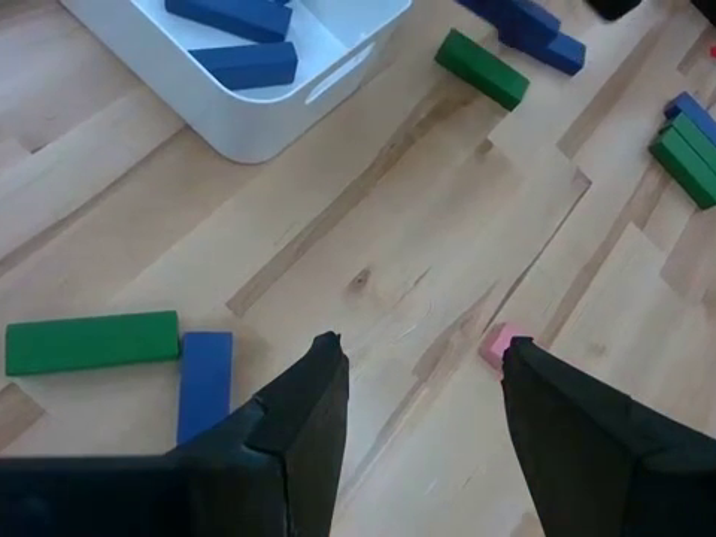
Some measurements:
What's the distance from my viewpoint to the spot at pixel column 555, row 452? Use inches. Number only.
3.0

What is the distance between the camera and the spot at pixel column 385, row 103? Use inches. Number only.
13.5

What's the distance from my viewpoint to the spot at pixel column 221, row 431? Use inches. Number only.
2.6

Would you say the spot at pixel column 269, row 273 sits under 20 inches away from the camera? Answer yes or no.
yes

